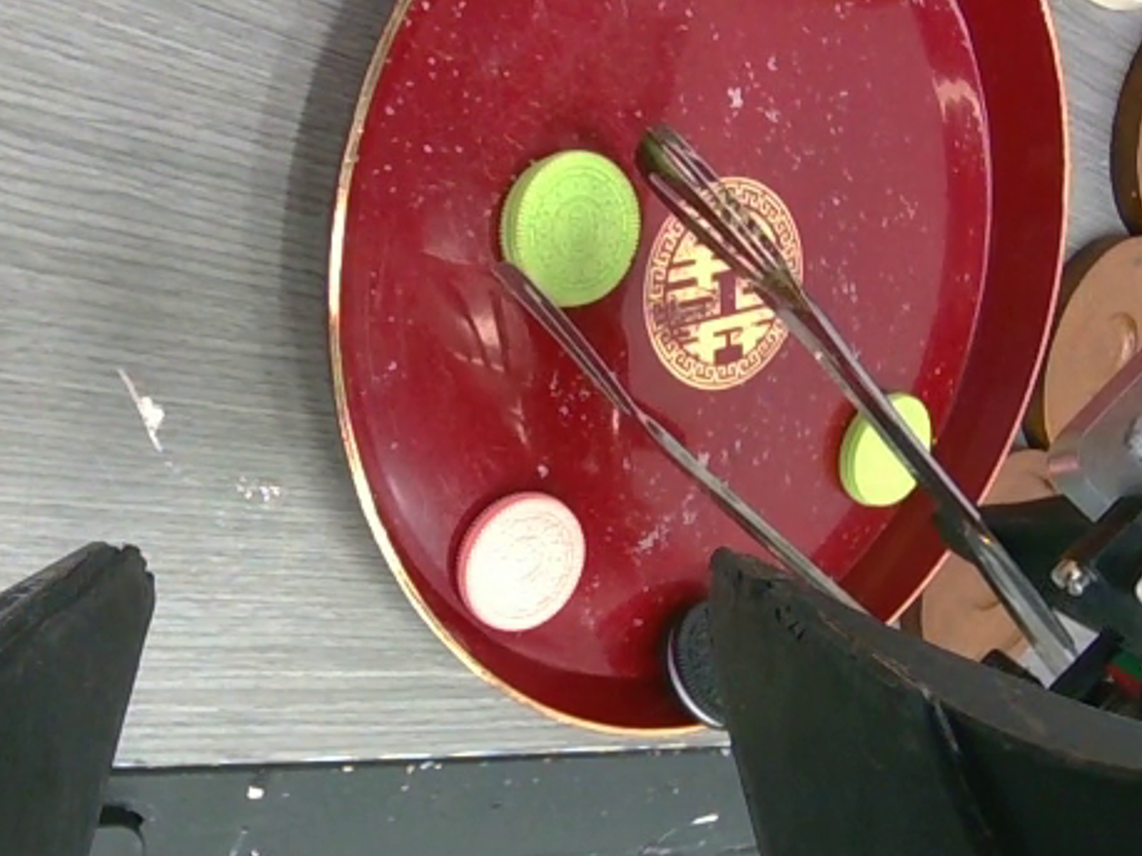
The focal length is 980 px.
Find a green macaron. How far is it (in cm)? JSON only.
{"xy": [572, 225], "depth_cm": 28.3}
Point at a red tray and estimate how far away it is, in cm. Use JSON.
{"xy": [791, 26], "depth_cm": 31.3}
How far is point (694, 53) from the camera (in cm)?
29.8
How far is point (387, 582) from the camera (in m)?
0.296
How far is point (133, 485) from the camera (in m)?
0.253
